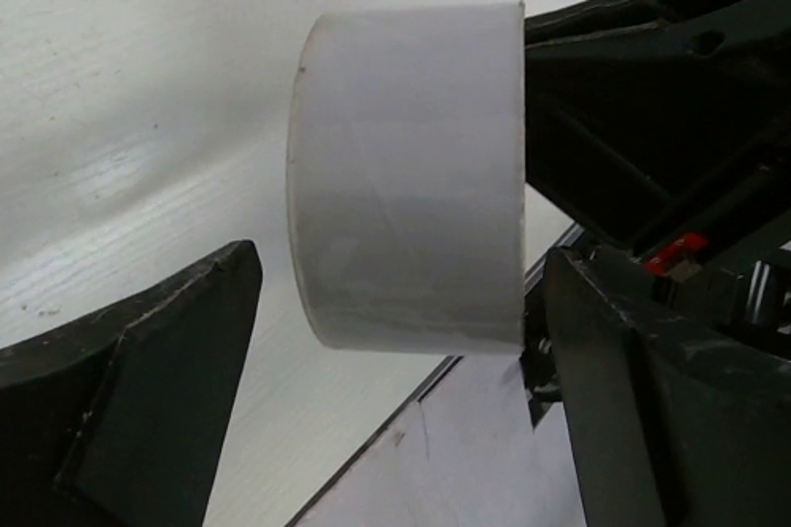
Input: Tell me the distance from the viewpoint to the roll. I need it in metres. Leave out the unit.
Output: 0.120
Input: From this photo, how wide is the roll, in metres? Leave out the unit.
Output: 0.047
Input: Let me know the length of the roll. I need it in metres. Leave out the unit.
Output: 0.077
